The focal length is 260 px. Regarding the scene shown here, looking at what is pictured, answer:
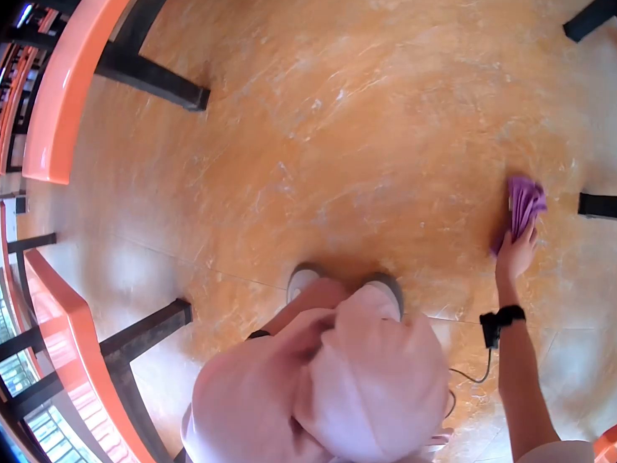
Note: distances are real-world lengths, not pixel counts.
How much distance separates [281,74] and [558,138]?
69.6cm

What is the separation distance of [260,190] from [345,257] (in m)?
0.232

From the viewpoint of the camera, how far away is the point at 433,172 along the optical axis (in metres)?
0.463

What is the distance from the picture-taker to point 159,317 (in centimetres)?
54.9

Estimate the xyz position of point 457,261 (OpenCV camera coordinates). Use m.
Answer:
(0.307, 0.062, 0.470)

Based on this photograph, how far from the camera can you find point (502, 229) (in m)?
0.437

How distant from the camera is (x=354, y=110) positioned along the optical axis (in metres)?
0.487

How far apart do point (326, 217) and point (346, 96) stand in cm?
26.2

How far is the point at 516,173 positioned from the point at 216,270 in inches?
29.12

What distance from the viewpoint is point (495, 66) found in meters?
0.395

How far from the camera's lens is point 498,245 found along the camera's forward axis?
1.457ft

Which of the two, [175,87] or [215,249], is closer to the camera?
[175,87]

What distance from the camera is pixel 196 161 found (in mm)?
588

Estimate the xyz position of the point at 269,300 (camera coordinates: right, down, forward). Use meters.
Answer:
(-0.092, 0.159, 0.581)

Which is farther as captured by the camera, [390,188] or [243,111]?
[243,111]

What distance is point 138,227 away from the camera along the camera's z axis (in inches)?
26.74

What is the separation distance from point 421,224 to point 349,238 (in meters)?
0.150

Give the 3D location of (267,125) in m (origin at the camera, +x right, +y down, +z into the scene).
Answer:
(-0.095, -0.234, 0.536)

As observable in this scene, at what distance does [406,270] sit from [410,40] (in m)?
0.528

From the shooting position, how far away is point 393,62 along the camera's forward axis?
17.98 inches

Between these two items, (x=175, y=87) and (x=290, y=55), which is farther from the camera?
(x=290, y=55)
